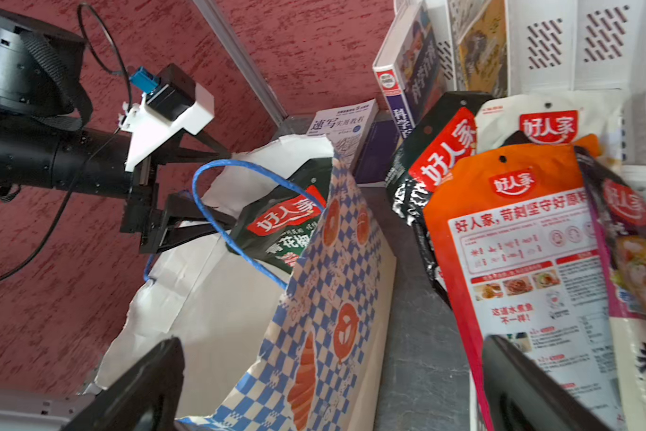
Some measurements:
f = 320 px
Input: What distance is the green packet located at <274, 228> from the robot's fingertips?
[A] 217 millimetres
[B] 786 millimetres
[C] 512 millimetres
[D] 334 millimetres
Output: D
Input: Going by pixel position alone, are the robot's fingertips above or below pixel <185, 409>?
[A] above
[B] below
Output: A
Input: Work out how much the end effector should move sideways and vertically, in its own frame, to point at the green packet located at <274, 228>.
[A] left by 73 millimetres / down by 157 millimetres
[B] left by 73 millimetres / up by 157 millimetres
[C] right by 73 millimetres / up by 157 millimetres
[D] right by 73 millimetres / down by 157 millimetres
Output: A
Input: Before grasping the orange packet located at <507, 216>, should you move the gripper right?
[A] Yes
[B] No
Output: A
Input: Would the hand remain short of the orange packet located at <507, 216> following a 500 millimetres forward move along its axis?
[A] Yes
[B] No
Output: B
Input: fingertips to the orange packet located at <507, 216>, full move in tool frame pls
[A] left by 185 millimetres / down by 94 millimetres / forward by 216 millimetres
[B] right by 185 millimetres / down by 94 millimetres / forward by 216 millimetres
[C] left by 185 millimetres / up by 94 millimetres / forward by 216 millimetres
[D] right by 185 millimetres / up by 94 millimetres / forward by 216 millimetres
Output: B
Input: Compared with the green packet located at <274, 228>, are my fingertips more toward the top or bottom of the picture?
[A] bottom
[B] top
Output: A
